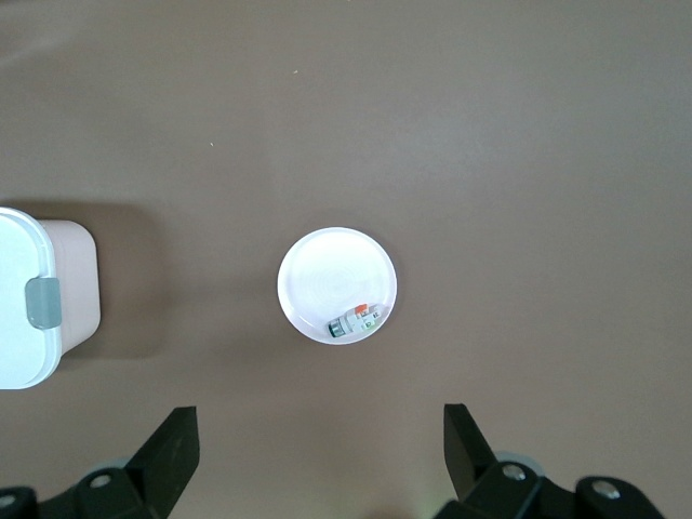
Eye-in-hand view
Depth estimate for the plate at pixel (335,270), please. ~0.659 m
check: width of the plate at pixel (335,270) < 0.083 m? No
